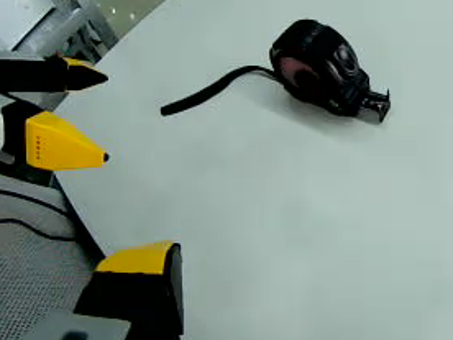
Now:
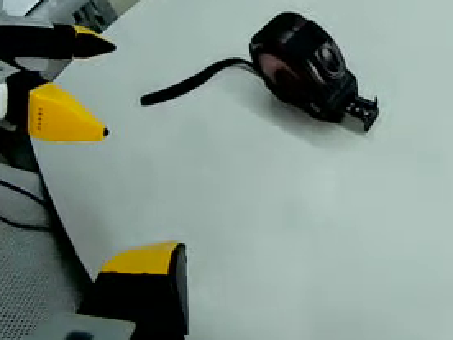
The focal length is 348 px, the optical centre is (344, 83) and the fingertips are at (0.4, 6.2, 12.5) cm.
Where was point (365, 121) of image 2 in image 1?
[379, 112]
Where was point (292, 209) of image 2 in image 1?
[303, 208]
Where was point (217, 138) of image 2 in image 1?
[236, 140]
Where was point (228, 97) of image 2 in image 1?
[249, 101]
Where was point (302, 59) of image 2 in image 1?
[323, 60]
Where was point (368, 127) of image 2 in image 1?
[382, 118]
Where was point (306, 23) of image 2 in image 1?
[322, 28]
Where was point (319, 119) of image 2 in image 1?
[337, 114]
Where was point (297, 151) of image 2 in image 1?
[313, 148]
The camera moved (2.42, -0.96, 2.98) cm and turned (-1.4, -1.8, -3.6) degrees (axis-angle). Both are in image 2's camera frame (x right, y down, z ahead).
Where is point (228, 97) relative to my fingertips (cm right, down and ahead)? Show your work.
Same point in image 1: (249, 101)
Lens distortion: small
Without the rotation = (249, 101) rotated by (1.4, 1.8, 3.6) degrees = (260, 87)
Parallax in x = 260 - 228 = 32 px
Pixels from centre = 260 - 344 = -84 px
Depth = (focal length · move right - pixels from centre · move ahead) / parallax = (348 · 2.42 - (-84) · 2.98) / 32 = (842.16 - (-250.32)) / 32 = 1092.48 / 32 = 34.1 cm
Right of the camera ≈ -11.8 cm
Down from the camera ≈ 1.4 cm
Offset = (right, down, depth) - fingertips = (-11.8, 1.4, 34.1) - (0.4, 6.2, 12.5) = (-12.2, -4.8, 21.6) cm
Between the fingers? no
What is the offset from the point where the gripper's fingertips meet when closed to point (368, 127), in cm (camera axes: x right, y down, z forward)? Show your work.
Same point in image 1: (382, 118)
Lens distortion: small
Without the rotation = (382, 118) rotated by (1.4, 1.8, 3.6) degrees = (391, 112)
Parallax in x = 391 - 368 = 23 px
Pixels from centre = 391 - 344 = 47 px
Depth = (focal length · move right - pixels from centre · move ahead) / parallax = (348 · 2.42 - 47 · 2.98) / 23 = (842.16 - 140.06) / 23 = 702.1 / 23 = 30.5 cm
Right of the camera = (x - centre x) · depth / focal length = (368 - 344) · 30.5 / 348 = 2.1 cm
Down from the camera = (y - centre y) · depth / focal length = (127 - 83) · 30.5 / 348 = 3.9 cm
Offset = (right, down, depth) - fingertips = (2.1, 3.9, 30.5) - (0.4, 6.2, 12.5) = (1.7, -2.3, 18.0) cm
Between the fingers? no
